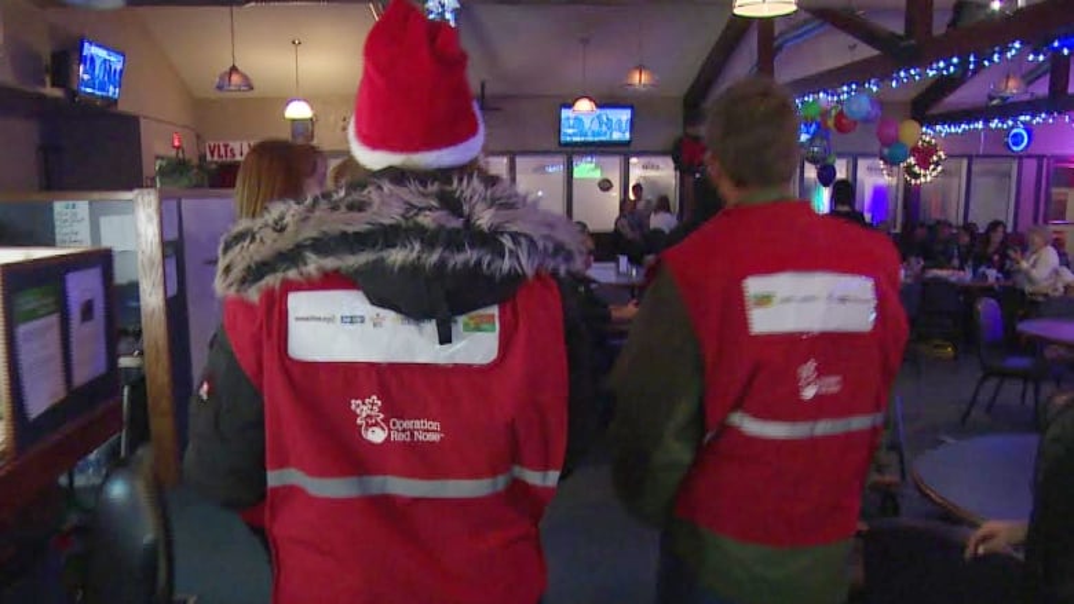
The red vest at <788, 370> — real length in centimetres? Approx. 61 centimeters.
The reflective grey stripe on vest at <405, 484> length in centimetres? Approx. 44 centimeters.
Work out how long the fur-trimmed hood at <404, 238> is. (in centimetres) Approx. 54 centimeters.
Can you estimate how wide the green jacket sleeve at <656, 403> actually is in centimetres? Approx. 15 centimeters.
